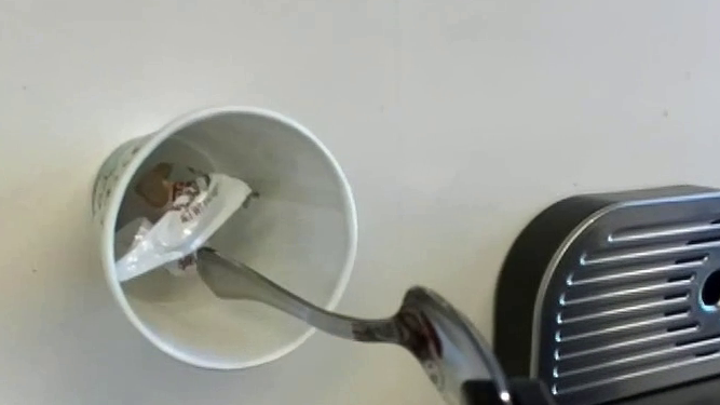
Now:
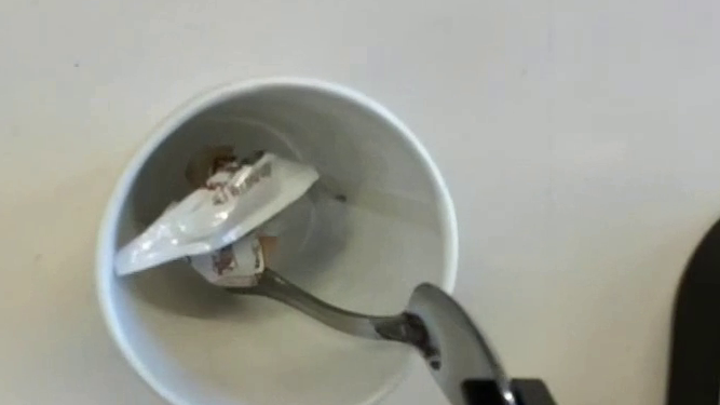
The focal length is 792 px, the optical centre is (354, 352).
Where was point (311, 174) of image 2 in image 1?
[244, 187]
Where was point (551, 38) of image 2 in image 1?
[399, 86]
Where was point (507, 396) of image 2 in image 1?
on the gripper
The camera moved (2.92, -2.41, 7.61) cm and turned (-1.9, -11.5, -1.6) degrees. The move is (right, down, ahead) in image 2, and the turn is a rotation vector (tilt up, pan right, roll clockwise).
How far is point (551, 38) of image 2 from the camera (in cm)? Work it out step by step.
Match in image 1: (399, 86)
Lens distortion: small
Without the rotation = (399, 86) rotated by (1.9, 11.5, 1.6) degrees = (572, 51)
Parallax in x = 572 - 551 = 21 px
Pixels from centre = 572 - 354 = 218 px
Depth = (focal length × move right - pixels from centre × move ahead) / parallax = (792 × 2.92 - 218 × 7.61) / 21 = (2312.64 - 1658.98) / 21 = 653.66 / 21 = 31.1 cm
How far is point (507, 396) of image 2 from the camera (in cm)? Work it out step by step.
Match in image 1: it moves with the camera, so can't triangulate
Depth ≈ 15.5 cm
